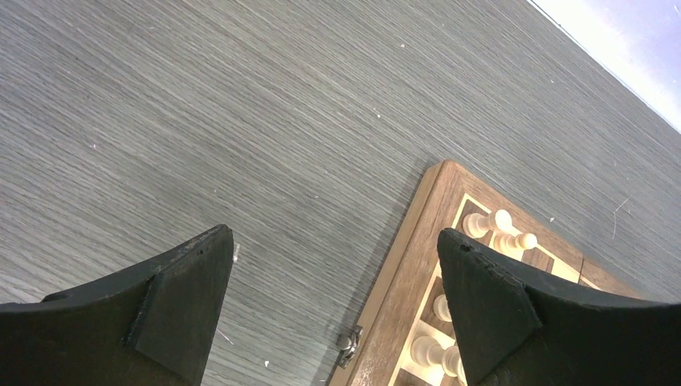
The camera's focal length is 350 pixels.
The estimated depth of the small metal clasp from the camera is 208 mm.
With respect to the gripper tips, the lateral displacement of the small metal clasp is 8 mm right.
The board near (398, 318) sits 92 mm from the gripper's fingertips.
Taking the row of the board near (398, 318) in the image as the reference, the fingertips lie above it.
